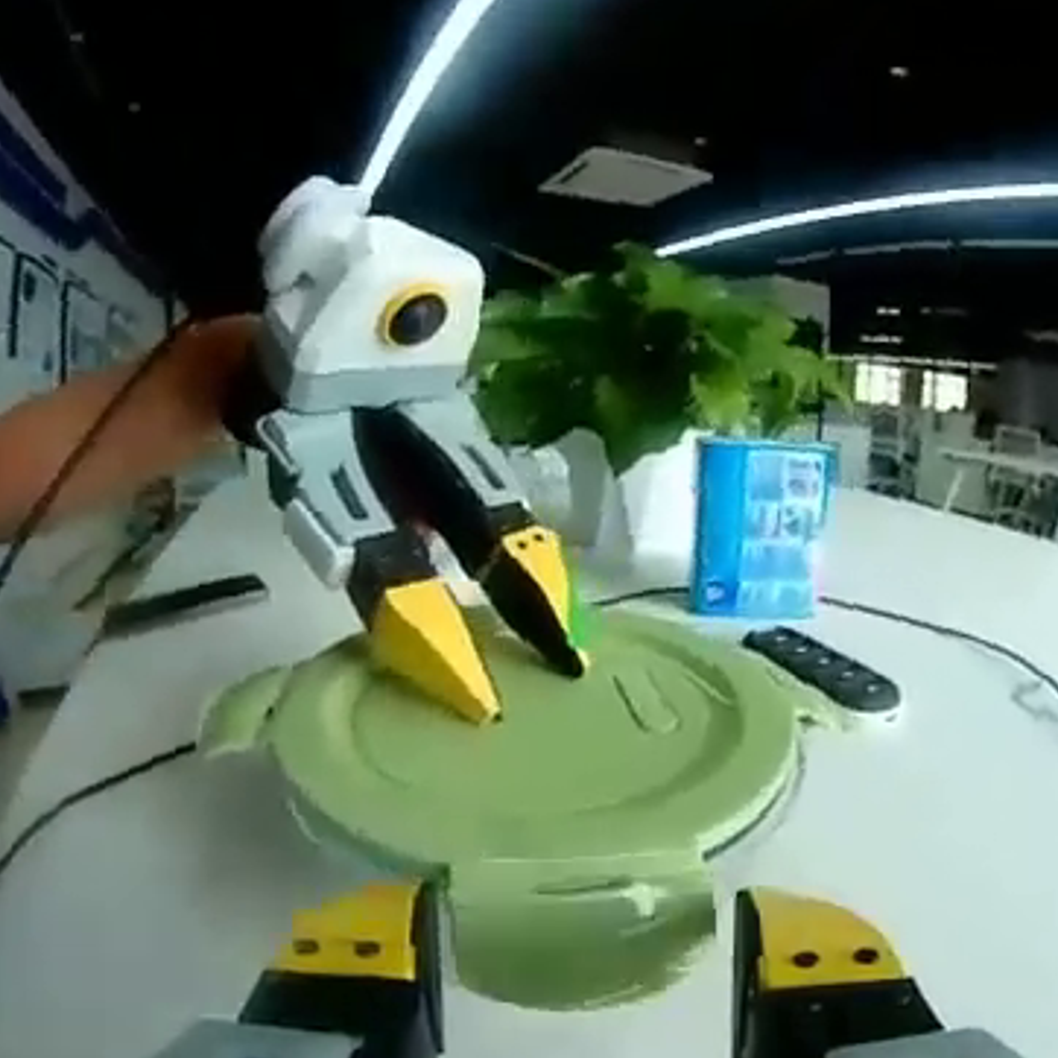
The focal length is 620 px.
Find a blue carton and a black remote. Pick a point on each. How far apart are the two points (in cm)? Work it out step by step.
Blue carton: at (764, 492), depth ≈ 43.3 cm
Black remote: at (854, 685), depth ≈ 33.1 cm
Gap across the image ≈ 12.9 cm
Depth gap = 43.3 - 33.1 = 10.2 cm
Total distance = √(gap across the image² + depth gap²) = √(12.9² + 10.2²) = 16.4 cm
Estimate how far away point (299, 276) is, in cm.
17.5
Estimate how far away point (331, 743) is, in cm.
16.2
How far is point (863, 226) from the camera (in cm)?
416.2
